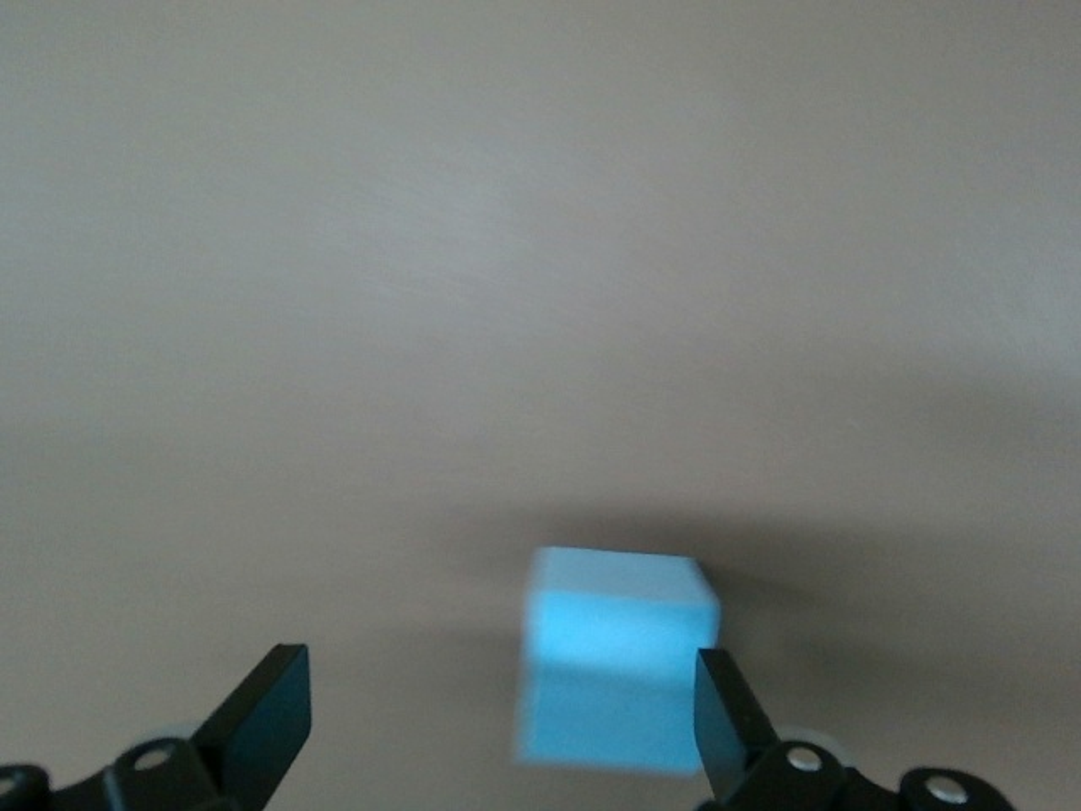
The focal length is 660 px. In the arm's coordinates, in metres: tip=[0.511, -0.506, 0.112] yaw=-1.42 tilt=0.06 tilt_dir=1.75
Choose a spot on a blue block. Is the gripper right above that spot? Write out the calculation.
Blue block: at (617, 620)
Spot straight below the gripper: (537, 539)
Gap right in the picture: about 0.029 m
Gap up in the picture: about 0.001 m
Picture right, in the arm's axes = (cos(yaw), sin(yaw)) = (cos(-1.42), sin(-1.42)) = (0.150, -0.989)
Picture up, in the arm's axes = (-sin(yaw), cos(yaw)) = (0.989, 0.150)
Move = gap right * picture right + gap up * picture up = 0.029 * (0.150, -0.989) + 0.001 * (0.989, 0.150) = (0.005, -0.029) m
New position = tip + move = (0.511, -0.506) + (0.005, -0.029) = (0.516, -0.535) m
Distance to move = sqrt(0.005^2 + (-0.029)^2) = 0.029 m
Lined up (within 0.02 m)? 0.029 >= 0.02, so no
